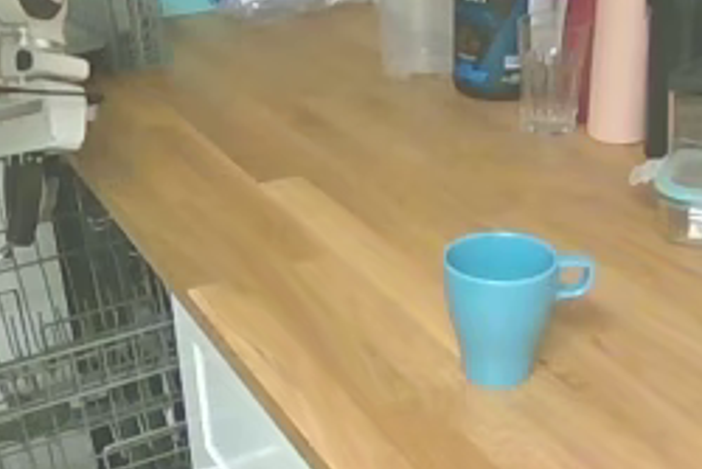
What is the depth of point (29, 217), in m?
1.231
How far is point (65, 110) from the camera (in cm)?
116.7
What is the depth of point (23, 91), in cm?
119.2
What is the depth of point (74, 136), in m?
1.172
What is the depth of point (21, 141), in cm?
120.4
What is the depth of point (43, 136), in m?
1.168
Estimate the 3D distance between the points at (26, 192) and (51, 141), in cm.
9.1
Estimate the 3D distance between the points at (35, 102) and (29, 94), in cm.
1.2
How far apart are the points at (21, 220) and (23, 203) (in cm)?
1.9
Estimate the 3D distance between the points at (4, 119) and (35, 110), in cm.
7.3
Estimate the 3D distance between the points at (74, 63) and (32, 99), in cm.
6.1
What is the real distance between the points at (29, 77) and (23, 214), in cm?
15.3
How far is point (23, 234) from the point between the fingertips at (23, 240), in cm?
1.0
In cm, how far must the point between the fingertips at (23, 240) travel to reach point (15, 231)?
1.5
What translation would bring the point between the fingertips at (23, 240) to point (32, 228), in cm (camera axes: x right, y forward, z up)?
1.0, -0.2, 1.2
